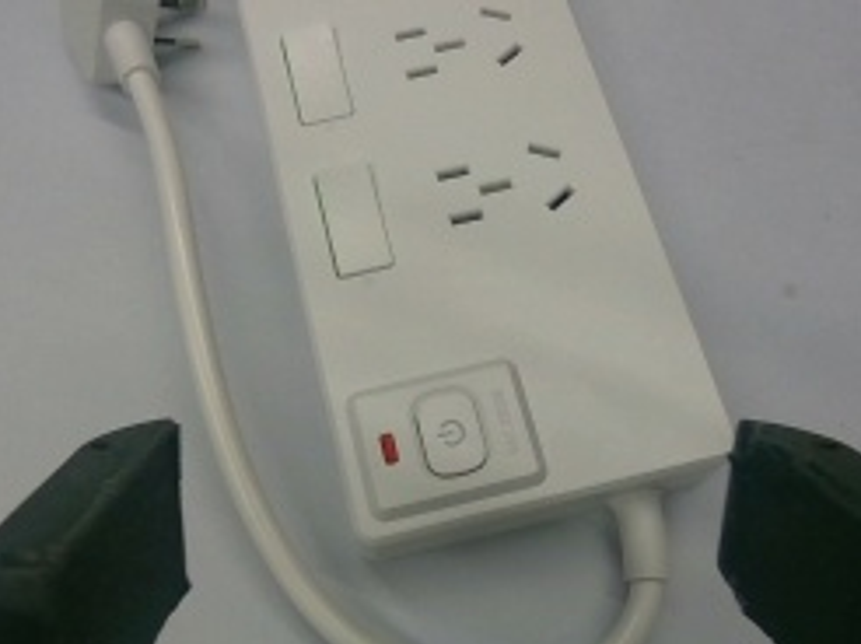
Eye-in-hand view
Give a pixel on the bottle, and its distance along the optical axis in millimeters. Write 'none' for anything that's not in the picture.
none
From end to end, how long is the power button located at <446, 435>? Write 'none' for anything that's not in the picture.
17 millimetres
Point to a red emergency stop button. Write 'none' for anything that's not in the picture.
none
